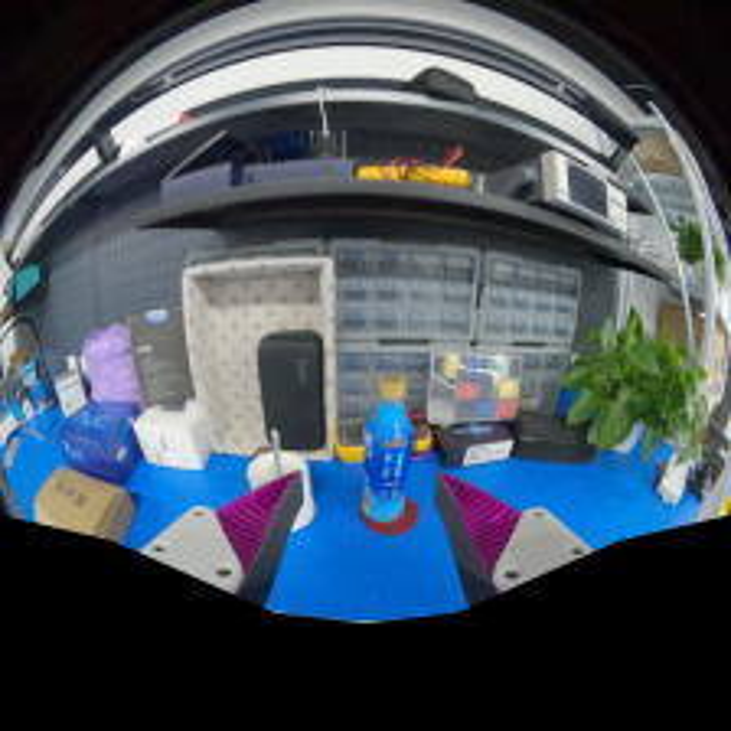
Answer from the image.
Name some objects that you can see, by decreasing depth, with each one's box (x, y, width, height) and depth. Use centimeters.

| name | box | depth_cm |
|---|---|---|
| clear plastic organizer box | [509, 346, 62, 68] | 58.7 |
| clear plastic organizer box | [336, 343, 98, 75] | 55.6 |
| yellow multimeter | [336, 418, 30, 45] | 52.3 |
| clear plastic organizer box | [428, 349, 94, 75] | 51.5 |
| clear plastic organizer box | [476, 255, 105, 88] | 51.5 |
| clear plastic organizer box | [330, 238, 150, 101] | 50.5 |
| black case | [512, 411, 85, 52] | 44.8 |
| black case | [258, 330, 68, 120] | 43.8 |
| white box | [134, 401, 78, 69] | 41.4 |
| red round coaster | [359, 496, 62, 39] | 37.6 |
| white cylindrical holder | [248, 450, 69, 82] | 37.0 |
| blue plastic bottle | [362, 375, 52, 147] | 31.2 |

